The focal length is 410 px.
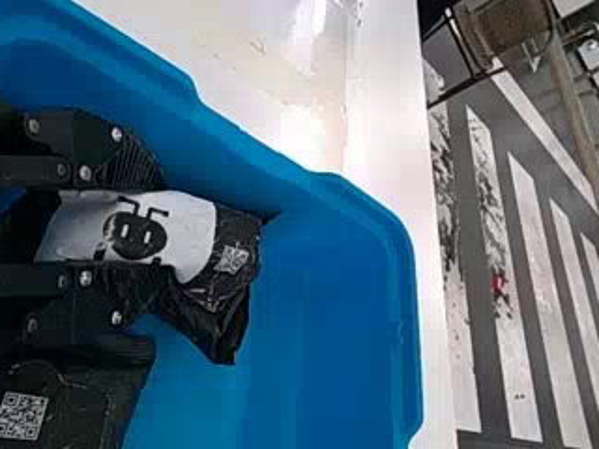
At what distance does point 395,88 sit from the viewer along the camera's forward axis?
45.7cm

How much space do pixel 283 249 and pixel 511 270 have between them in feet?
8.508

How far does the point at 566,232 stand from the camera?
11.432ft

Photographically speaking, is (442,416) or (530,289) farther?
(530,289)

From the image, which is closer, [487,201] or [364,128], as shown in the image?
[364,128]

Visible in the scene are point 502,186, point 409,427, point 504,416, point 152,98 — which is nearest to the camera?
point 152,98

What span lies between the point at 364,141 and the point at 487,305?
2021 millimetres

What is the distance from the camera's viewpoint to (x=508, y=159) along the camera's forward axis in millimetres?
3076

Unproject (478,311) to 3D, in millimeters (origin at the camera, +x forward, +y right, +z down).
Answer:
(2032, 890, 434)

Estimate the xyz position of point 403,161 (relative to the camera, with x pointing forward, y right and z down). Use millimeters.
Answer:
(415, 106, -64)

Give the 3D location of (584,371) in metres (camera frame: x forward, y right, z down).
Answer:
(2.729, 1.912, 0.986)

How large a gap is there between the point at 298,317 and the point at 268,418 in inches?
2.36

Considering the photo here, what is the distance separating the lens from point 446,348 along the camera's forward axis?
360 millimetres

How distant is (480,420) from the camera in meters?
1.754

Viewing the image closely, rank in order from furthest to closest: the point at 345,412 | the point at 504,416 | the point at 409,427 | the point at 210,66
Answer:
the point at 504,416 > the point at 210,66 > the point at 345,412 > the point at 409,427

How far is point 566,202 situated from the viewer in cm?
375.4

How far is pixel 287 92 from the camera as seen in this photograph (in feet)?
1.060

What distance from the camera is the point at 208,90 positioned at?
0.873 feet

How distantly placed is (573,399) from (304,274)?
296.9cm

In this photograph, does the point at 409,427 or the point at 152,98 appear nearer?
the point at 152,98

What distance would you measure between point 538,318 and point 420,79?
8.185 feet

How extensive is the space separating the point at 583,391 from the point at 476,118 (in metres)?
1.933

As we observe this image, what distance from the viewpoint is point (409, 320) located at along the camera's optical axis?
0.744 ft
